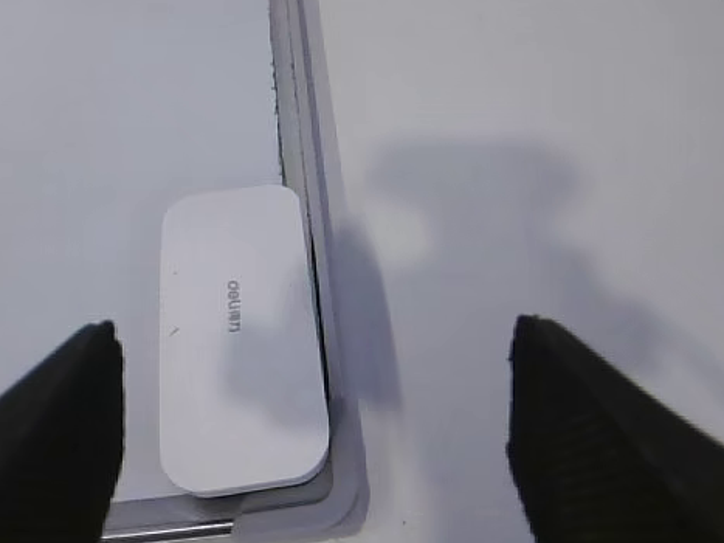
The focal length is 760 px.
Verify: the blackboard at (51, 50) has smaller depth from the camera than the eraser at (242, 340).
no
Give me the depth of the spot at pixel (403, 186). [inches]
14.9 in
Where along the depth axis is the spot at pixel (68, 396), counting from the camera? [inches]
3.8 in
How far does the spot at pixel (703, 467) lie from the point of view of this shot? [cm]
8.1 cm
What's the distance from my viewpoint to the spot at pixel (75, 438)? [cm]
10.0 cm
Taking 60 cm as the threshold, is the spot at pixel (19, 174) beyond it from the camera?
no
